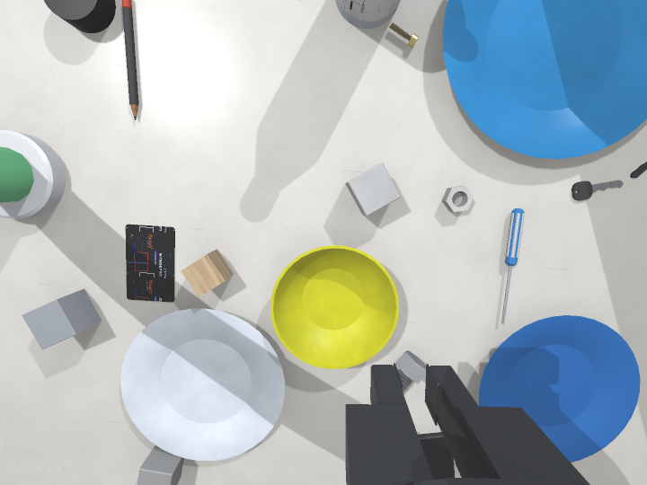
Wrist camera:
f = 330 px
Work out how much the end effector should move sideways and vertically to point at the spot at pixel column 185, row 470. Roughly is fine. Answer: 21 centimeters left; 26 centimeters down
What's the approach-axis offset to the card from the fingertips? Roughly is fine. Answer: 23 centimeters
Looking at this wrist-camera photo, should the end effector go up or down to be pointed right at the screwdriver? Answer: up
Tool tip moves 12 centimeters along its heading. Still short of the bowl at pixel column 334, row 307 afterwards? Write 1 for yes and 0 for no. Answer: 1
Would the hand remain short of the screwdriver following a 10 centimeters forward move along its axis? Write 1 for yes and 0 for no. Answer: 1
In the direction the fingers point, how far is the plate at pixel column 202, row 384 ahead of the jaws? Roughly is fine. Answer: 23 centimeters
